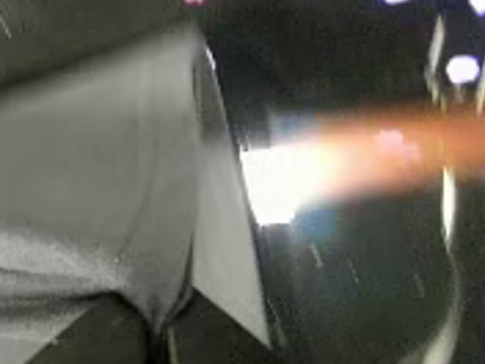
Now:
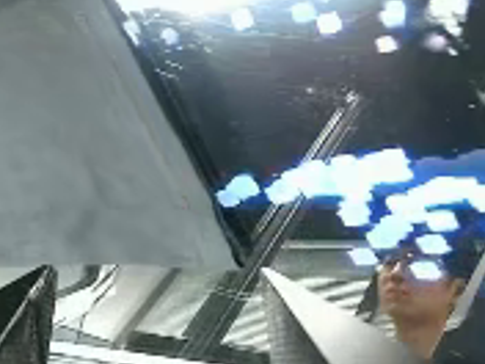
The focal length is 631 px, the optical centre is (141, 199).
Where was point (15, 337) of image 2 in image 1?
on the gripper
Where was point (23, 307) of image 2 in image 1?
on the gripper
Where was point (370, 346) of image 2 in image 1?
on the gripper
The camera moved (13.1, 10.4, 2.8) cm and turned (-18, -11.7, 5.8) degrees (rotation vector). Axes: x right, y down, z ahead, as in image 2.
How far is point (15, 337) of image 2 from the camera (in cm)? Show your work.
Match in image 1: it moves with the camera, so can't triangulate
Estimated depth ≈ 13.3 cm
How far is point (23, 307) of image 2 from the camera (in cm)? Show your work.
Match in image 1: it moves with the camera, so can't triangulate
Estimated depth ≈ 13.6 cm
